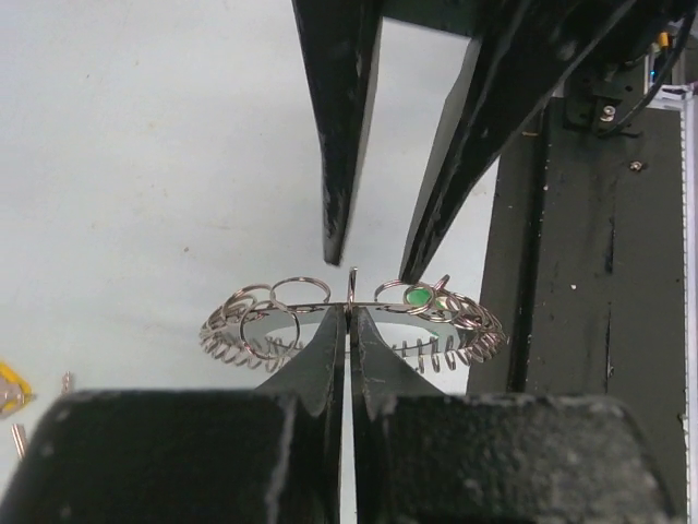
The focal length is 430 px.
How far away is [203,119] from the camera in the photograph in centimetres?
40.3

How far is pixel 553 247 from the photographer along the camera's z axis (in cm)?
35.4

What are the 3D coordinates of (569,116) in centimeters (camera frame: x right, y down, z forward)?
(19.9, -13.6, 38.6)

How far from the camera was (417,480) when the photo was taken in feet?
0.101

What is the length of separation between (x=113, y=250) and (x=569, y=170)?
0.404m

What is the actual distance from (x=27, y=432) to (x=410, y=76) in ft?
1.454

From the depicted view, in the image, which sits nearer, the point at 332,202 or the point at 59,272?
the point at 332,202

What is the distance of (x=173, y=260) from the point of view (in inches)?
14.17

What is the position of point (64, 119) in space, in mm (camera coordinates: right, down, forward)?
(-277, -140, 406)

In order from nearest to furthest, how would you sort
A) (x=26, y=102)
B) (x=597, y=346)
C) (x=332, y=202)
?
(x=332, y=202)
(x=597, y=346)
(x=26, y=102)

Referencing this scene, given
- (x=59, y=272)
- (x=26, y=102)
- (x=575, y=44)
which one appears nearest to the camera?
(x=575, y=44)

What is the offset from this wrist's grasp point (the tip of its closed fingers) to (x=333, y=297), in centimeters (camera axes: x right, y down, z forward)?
(-1.4, 0.8, 19.8)

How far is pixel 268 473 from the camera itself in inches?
1.26

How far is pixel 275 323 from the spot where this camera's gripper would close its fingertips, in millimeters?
43

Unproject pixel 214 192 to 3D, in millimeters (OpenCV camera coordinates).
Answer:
(-123, -65, 379)

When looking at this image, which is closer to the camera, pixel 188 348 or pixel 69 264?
pixel 188 348

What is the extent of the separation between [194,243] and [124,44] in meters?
0.240

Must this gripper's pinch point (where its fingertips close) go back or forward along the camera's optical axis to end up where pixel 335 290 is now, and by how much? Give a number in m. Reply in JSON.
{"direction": "forward", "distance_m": 0.200}

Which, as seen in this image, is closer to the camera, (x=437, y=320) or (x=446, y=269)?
(x=437, y=320)

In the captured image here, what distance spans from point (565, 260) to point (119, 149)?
410 millimetres

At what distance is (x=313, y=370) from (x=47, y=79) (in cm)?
48.9

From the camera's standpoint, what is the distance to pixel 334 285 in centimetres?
35.1

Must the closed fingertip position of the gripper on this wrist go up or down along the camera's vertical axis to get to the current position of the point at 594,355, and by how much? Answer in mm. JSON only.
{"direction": "down", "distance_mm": 52}

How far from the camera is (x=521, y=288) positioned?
1.150ft

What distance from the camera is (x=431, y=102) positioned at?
40.4 centimetres

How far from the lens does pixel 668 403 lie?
1.032 feet

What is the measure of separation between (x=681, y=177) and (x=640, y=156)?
0.038m
